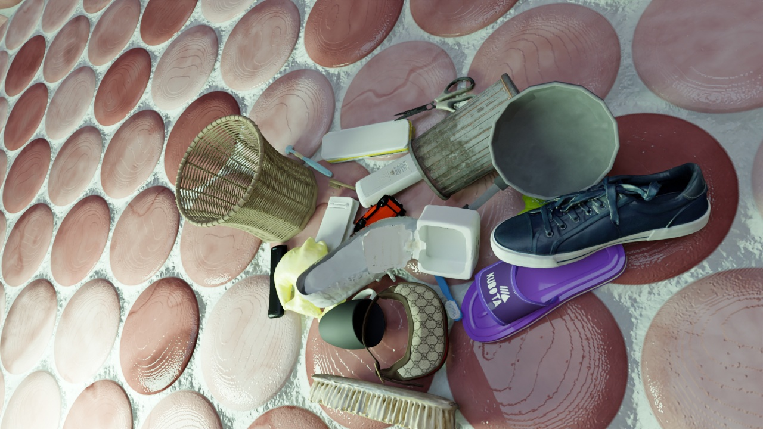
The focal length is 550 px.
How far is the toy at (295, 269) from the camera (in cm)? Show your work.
Edges: (311, 237), (311, 317)
Real size parallel to the image plane ≈ 15.2 cm
Size in pixels = 317 - 237 = 80 px
Distance = focal length * real size / size in pixels = 550 * 15.2 / 80 = 104.5 cm
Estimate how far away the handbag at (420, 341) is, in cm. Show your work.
Edges: (409, 281), (409, 385)
Real size parallel to the image plane ≈ 16.9 cm
Size in pixels = 385 - 281 = 104 px
Distance = focal length * real size / size in pixels = 550 * 16.9 / 104 = 89.4 cm
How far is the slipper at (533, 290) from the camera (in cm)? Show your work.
Edges: (462, 324), (621, 245)
Real size parallel to the image plane ≈ 26.4 cm
Size in pixels = sqrt((621 - 462)^2 + (324 - 245)^2) = 178 px
Distance = focal length * real size / size in pixels = 550 * 26.4 / 178 = 81.6 cm
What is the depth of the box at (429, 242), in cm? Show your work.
Edges: (364, 237), (479, 244)
Real size parallel to the image plane ≈ 18.7 cm
Size in pixels = sqrt((479 - 364)^2 + (244 - 237)^2) = 115 px
Distance = focal length * real size / size in pixels = 550 * 18.7 / 115 = 89.4 cm
